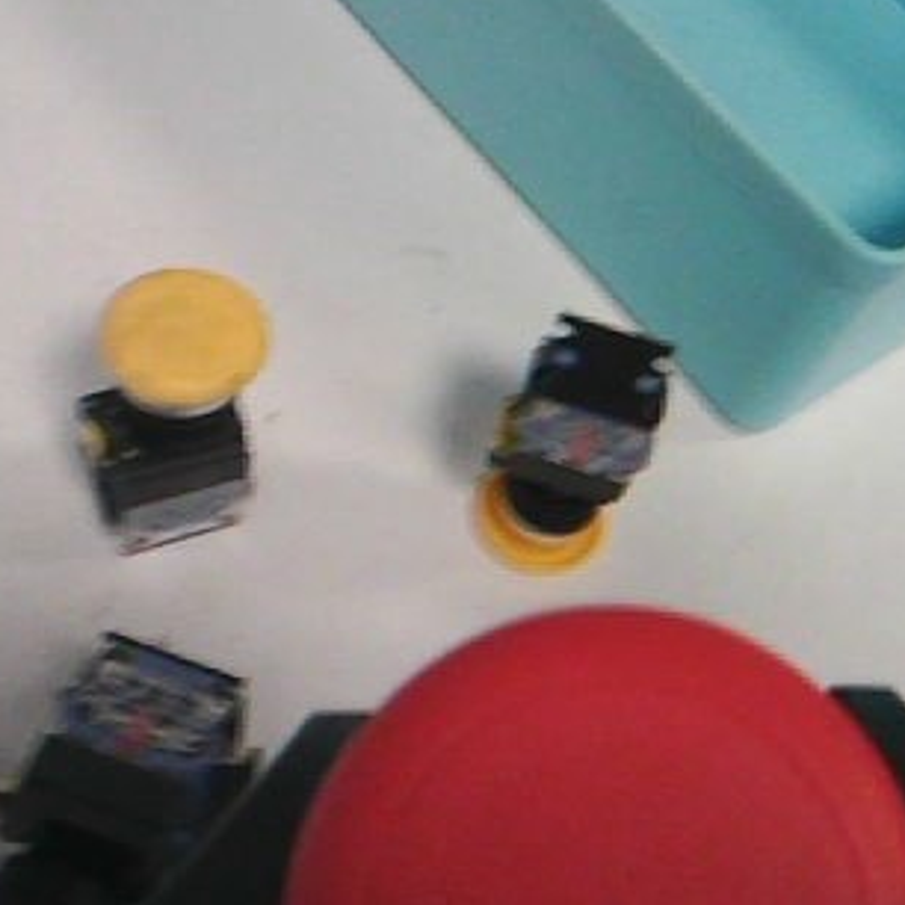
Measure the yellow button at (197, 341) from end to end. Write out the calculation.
Real span ≈ 3.6 cm
Edge pixels: (102, 341), (267, 341)
Span in the image = 267 - 102 = 165 px
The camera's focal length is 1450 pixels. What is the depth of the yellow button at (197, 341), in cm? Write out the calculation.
Depth = focal length · real span / span in the image = 1450 · 3.6 / 165 = 31.6 cm
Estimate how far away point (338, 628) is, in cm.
38.2
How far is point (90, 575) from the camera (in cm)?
36.9
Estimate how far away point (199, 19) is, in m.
0.479
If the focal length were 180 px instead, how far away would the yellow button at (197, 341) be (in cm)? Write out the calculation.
Depth = focal length · real span / span in the image = 180 · 3.6 / 165 = 3.9 cm
